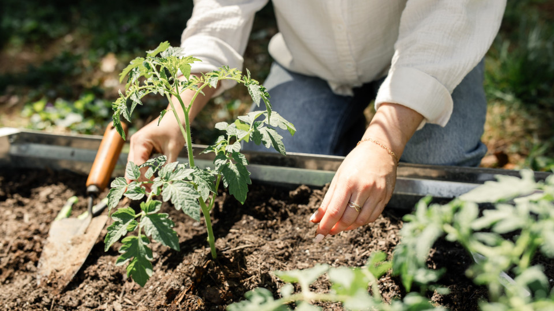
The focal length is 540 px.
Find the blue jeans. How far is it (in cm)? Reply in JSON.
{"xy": [350, 123], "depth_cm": 121.1}
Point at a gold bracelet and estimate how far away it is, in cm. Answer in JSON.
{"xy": [382, 147], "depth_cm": 83.3}
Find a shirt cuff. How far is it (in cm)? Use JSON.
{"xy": [416, 94], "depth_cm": 87.0}
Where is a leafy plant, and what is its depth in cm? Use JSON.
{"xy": [184, 174], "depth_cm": 69.7}
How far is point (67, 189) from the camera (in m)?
1.114
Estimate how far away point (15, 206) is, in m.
1.099
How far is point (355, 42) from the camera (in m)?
1.046
